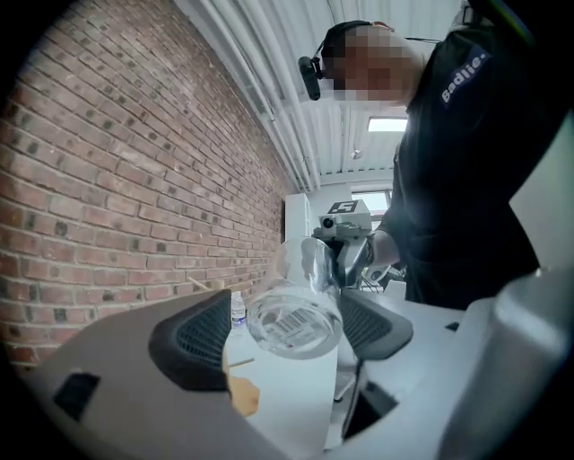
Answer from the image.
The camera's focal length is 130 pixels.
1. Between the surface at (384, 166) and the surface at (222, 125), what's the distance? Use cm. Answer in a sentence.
The vector from the surface at (384, 166) to the surface at (222, 125) has a length of 334.1 cm.
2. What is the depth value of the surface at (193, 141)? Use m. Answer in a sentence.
The surface at (193, 141) has a depth from the camera of 0.549 m.
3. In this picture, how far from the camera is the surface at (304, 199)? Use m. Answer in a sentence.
The surface at (304, 199) appears at a camera distance of 1.707 m.
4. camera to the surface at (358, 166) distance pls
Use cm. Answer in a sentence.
The surface at (358, 166) sits 269.9 cm from the camera.
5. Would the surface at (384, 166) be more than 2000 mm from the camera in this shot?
Yes.
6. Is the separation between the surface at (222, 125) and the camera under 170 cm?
Yes.
